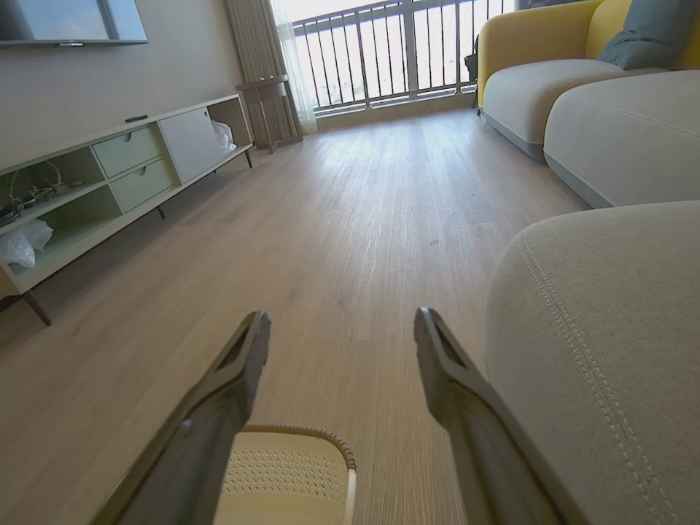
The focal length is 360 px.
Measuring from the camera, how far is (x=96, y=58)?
1.736 m

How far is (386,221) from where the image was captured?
1421 millimetres

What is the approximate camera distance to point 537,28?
2146mm

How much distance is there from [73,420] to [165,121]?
1416 millimetres

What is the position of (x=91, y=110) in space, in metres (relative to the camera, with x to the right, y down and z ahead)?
(-1.255, -0.739, 1.688)

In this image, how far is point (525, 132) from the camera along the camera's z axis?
1.609 metres

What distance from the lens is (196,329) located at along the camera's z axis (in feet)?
3.326

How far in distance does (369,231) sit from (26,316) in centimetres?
131.6

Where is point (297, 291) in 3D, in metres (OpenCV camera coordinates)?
(-0.159, 0.088, 1.092)

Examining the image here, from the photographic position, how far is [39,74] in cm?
145.2

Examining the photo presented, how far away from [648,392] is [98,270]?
5.965 ft

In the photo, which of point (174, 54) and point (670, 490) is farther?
point (174, 54)

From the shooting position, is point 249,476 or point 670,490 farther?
point 249,476

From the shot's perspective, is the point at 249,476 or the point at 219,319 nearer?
the point at 249,476

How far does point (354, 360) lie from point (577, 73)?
151.5cm

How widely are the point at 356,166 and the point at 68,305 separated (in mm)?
1568

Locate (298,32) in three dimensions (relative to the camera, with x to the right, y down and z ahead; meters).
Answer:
(-0.455, -2.047, 3.176)

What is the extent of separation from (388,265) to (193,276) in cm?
71.7

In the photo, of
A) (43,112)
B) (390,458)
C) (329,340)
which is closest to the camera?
(390,458)

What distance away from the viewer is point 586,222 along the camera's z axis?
0.434 metres

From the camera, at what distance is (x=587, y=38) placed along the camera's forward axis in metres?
2.059

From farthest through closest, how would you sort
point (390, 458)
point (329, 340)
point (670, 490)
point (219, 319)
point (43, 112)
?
point (43, 112) → point (219, 319) → point (329, 340) → point (390, 458) → point (670, 490)

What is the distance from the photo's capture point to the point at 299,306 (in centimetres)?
102.0
